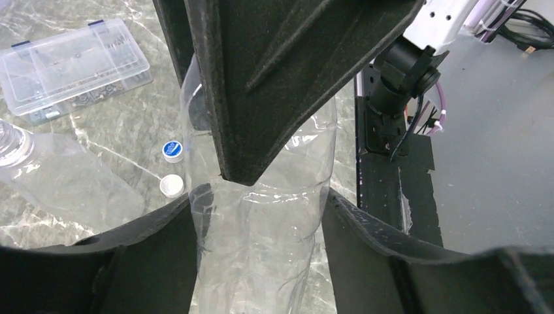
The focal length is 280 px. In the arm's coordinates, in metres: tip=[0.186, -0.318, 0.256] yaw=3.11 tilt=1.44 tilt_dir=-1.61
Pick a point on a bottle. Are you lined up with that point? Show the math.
Bottle: pixel (52, 170)
Spot straight below the gripper: (264, 191)
Gap right in the image ≈ -0.174 m
Gap up in the image ≈ 0.046 m
Image right, in the arm's axes = (cos(yaw), sin(yaw)) = (cos(3.11), sin(3.11)) = (-1.000, 0.032)
Image up, in the arm's axes = (-sin(yaw), cos(yaw)) = (-0.032, -1.000)
Move = gap right × image right + gap up × image up = -0.174 × (-1.000, 0.032) + 0.046 × (-0.032, -1.000) = (0.173, -0.052) m
Target = tip + move = (0.186, -0.318) + (0.173, -0.052) = (0.359, -0.370) m
Length of the move = √(0.173² + (-0.052)²) = 0.181 m
Lined up (within 0.02 m)? 0.181 ≥ 0.02, so no
